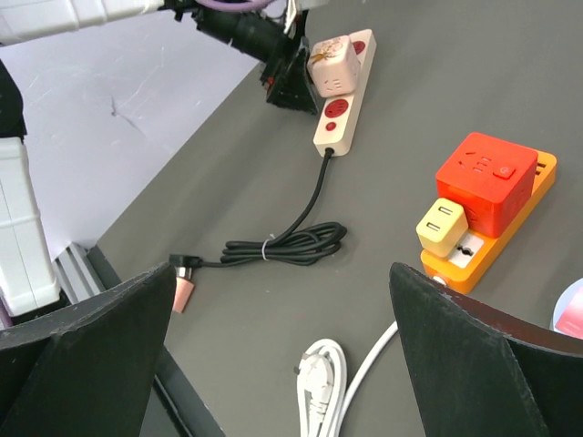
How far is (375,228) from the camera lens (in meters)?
0.419

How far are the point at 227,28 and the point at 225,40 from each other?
0.018 m

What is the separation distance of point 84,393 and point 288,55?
489 mm

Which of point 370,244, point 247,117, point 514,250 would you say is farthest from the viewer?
point 247,117

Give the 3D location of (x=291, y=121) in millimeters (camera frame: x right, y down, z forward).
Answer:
(-1, -169, 602)

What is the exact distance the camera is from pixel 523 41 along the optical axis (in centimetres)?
46.4

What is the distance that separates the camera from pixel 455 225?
0.304 meters

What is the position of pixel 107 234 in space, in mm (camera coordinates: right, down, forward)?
(-353, 25, 682)

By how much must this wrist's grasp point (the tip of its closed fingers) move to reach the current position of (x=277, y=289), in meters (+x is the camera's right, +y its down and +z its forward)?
(-0.013, 0.064, 0.288)

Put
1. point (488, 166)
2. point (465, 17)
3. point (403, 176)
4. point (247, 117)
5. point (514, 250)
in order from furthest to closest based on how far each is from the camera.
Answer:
point (247, 117)
point (465, 17)
point (403, 176)
point (514, 250)
point (488, 166)

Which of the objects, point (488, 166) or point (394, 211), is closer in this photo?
point (488, 166)

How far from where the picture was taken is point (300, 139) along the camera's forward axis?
565 mm

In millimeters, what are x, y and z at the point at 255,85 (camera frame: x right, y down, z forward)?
(-72, -276, 719)

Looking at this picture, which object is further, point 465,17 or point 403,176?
point 465,17

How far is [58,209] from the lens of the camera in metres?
0.690

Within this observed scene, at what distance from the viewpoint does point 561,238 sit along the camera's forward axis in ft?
1.065

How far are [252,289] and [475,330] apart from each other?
387mm

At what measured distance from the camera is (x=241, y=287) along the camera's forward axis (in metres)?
0.464

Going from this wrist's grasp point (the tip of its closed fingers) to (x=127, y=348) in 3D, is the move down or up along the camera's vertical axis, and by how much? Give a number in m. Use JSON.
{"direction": "down", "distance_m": 0.017}

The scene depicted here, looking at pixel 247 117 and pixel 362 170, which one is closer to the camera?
pixel 362 170

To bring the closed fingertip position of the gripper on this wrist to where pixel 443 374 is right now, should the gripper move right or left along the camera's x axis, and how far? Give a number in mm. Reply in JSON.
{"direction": "right", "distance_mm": 46}

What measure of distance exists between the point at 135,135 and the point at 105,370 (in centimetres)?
72.3

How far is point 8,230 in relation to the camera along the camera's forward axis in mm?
372

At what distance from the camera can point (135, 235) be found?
636 mm

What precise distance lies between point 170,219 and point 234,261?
200mm

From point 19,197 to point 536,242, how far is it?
1.700ft

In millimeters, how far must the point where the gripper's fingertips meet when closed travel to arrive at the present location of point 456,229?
218
